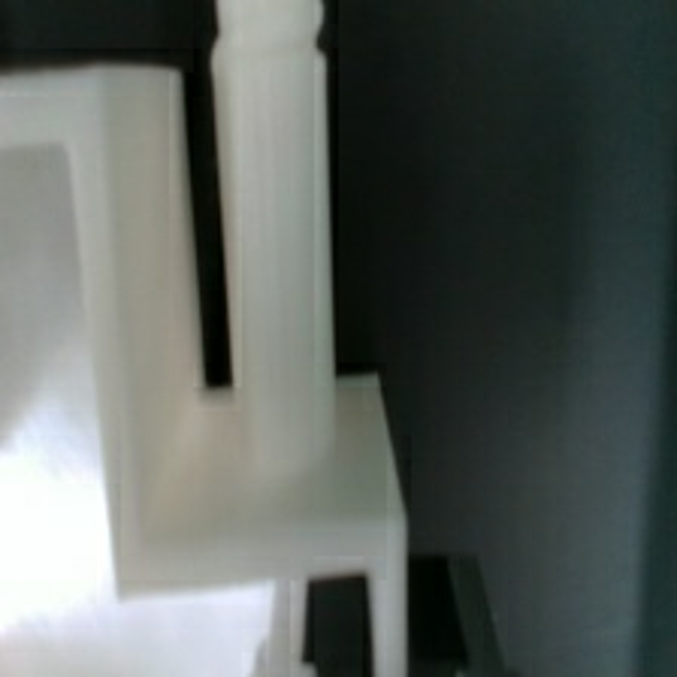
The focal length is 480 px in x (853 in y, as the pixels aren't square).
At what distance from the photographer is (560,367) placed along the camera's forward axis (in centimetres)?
9.4

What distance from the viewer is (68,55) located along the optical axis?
78mm

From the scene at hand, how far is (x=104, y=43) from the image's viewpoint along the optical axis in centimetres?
7.8

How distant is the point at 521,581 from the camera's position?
0.10 metres

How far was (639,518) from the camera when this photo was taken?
0.10m

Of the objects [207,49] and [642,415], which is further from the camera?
[642,415]

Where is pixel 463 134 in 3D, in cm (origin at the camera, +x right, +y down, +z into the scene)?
(2.1, -2.0, 8.5)

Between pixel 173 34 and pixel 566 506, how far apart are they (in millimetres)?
90

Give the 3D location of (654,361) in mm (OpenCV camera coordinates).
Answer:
(62, 3, 95)

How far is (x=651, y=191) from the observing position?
9.0cm

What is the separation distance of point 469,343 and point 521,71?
0.03 m

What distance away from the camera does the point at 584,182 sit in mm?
88

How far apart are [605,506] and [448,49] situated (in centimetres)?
6.3

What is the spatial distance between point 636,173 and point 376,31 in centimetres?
5.1

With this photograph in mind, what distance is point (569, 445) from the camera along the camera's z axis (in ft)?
0.32

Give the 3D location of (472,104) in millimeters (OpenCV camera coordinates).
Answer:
(23, -23, 84)

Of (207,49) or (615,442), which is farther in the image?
(615,442)

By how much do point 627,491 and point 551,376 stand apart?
0.02m

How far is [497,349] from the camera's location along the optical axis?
9.2 centimetres

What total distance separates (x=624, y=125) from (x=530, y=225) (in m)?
0.02
